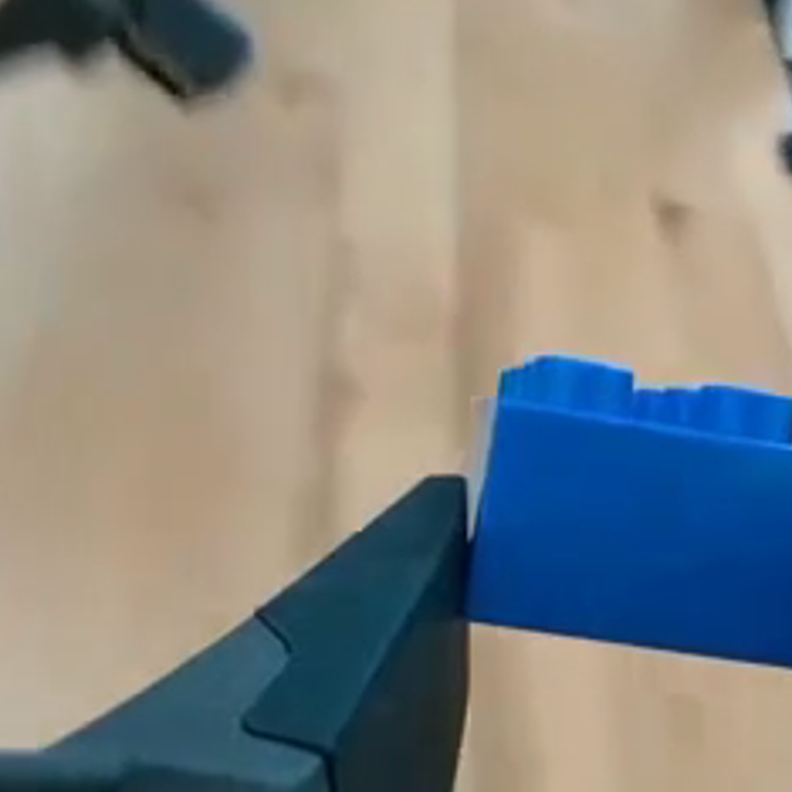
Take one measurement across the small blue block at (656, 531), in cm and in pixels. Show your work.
Physical span ≈ 2.4 cm
Edges: (640, 645), (677, 391)
Span in pixels = √((677 − 640)² + (645 − 391)²) = 257 px
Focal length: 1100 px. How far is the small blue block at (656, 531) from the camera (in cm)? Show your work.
Depth = focal length × physical span / span in pixels = 1100 × 2.4 / 257 = 10.3 cm
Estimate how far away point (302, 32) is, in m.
0.503
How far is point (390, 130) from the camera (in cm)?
47.4
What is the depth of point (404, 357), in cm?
39.4
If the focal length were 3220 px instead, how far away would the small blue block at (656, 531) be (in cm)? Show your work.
Depth = focal length × physical span / span in pixels = 3220 × 2.4 / 257 = 30.1 cm
